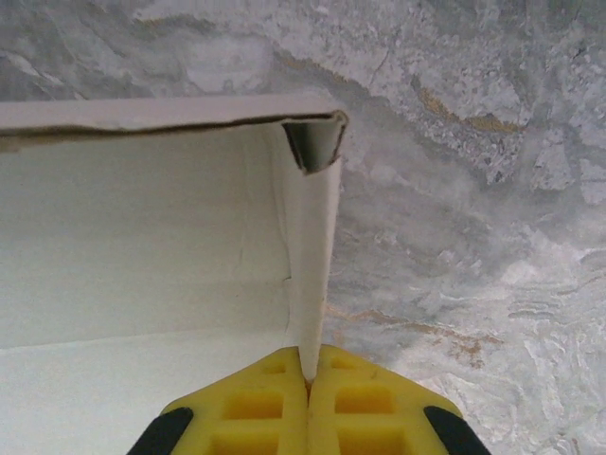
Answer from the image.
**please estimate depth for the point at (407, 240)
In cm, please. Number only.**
12.4

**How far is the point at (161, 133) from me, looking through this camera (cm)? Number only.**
10.1

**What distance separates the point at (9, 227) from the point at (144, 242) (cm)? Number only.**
3.8

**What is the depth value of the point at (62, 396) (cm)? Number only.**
12.7

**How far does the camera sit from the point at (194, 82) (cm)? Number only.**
10.6

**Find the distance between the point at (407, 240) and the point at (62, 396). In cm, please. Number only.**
13.0

